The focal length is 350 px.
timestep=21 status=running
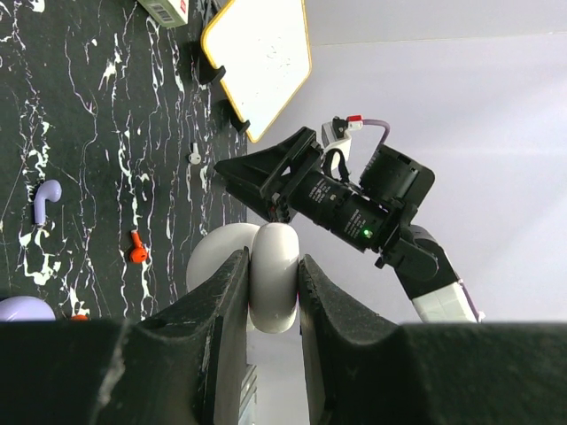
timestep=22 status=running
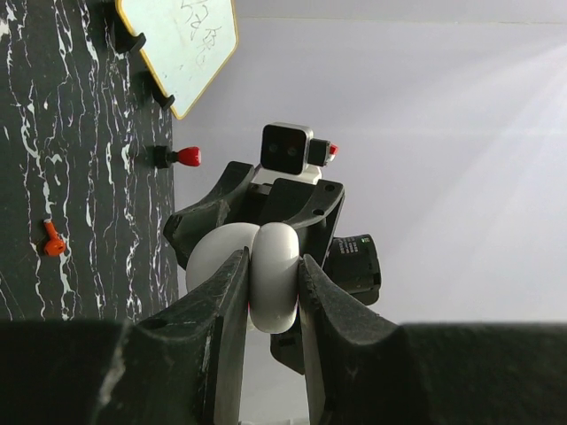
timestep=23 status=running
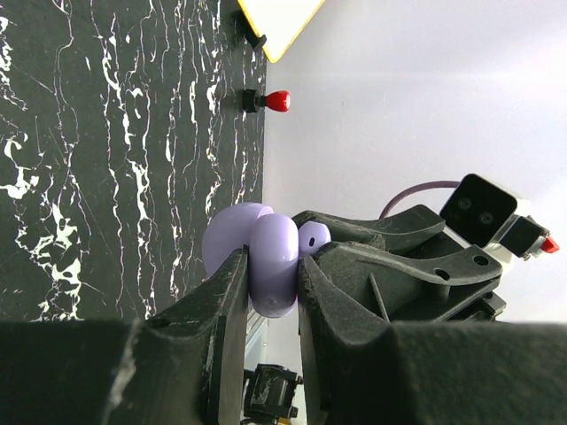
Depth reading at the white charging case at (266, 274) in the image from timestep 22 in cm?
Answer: approximately 13.5 centimetres
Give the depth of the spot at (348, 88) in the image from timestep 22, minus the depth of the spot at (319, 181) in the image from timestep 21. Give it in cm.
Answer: 34.9 centimetres
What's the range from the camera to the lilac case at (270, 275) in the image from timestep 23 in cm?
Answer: approximately 13.1 centimetres
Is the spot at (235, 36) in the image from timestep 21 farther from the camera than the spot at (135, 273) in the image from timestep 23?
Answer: yes
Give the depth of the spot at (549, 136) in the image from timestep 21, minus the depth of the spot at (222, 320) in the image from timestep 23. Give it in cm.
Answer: 60.3 centimetres
